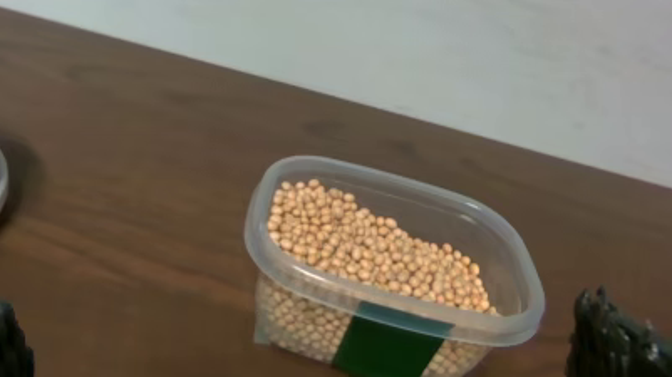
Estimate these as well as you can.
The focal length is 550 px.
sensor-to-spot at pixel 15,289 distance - 11.3 inches
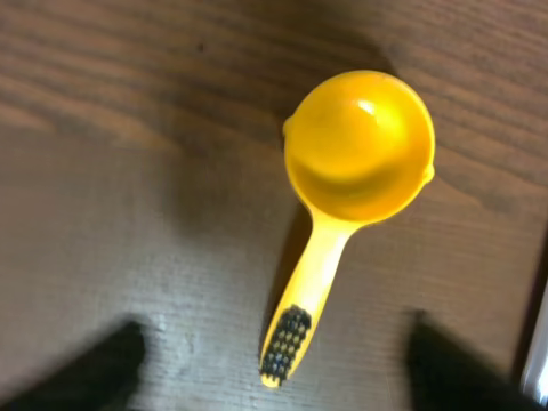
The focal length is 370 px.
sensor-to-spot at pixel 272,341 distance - 7.2 inches
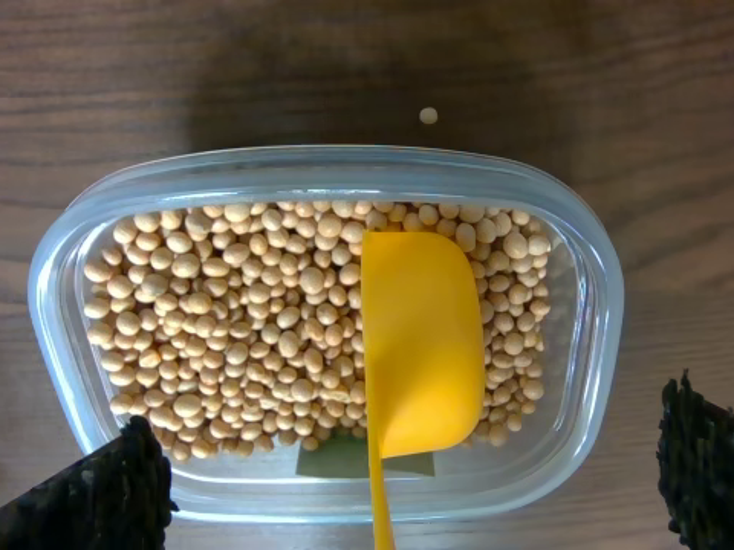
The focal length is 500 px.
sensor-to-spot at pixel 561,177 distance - 7.3 inches
